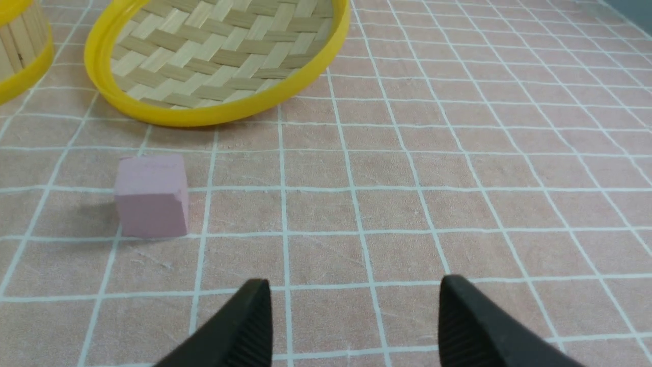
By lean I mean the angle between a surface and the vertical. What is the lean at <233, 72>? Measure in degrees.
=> 72 deg
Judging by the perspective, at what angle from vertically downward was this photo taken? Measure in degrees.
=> 48 deg
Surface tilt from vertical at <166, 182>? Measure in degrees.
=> 89 deg
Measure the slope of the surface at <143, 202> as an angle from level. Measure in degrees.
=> 88 deg
